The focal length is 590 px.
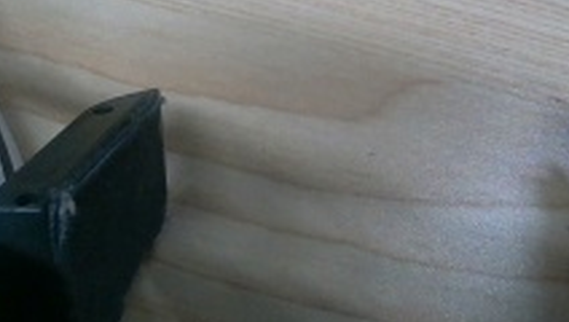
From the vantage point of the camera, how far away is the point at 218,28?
0.400 ft

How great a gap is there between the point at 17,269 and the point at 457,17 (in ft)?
0.310

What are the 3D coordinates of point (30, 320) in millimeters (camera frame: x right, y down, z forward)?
(-28, 17, 68)

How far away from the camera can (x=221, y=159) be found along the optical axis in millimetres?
110

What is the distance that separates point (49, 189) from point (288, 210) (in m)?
0.048

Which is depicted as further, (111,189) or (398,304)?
(398,304)

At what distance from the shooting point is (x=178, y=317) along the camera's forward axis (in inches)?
3.91

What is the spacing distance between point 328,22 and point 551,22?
4.7 cm

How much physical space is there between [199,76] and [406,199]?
47 millimetres

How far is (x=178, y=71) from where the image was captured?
11.8 cm

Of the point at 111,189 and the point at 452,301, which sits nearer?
the point at 111,189

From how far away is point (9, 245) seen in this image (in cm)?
6.4

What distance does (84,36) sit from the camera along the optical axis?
12.3cm

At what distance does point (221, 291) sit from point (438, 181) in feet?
0.140

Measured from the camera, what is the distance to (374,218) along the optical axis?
104 millimetres

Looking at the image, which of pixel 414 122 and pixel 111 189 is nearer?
pixel 111 189

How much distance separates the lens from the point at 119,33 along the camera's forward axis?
0.123 m

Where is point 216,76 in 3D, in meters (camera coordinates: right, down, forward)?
(-0.014, -0.017, 0.117)

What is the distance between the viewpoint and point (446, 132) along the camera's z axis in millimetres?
109

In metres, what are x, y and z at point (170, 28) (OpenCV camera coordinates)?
(-0.024, -0.028, 0.123)

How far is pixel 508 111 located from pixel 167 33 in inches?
2.80
